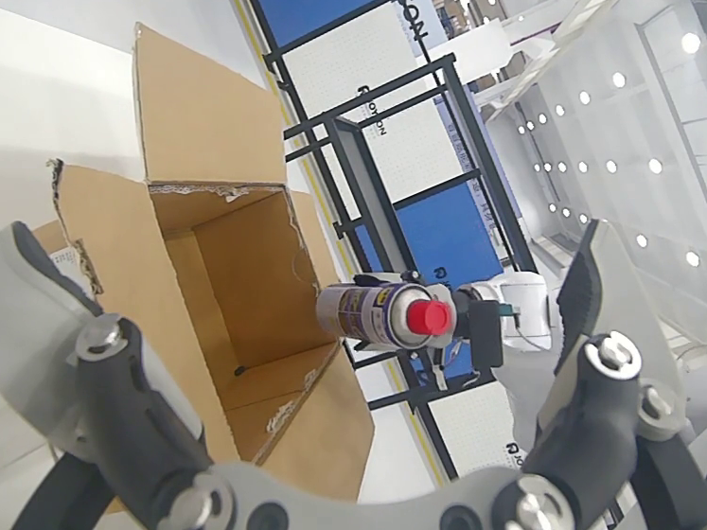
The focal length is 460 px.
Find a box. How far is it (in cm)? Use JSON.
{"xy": [209, 252], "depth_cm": 64.8}
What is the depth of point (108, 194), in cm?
27.4
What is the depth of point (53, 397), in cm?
8.1
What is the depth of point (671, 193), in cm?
531.4
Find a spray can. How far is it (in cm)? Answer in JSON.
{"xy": [395, 314], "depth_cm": 44.0}
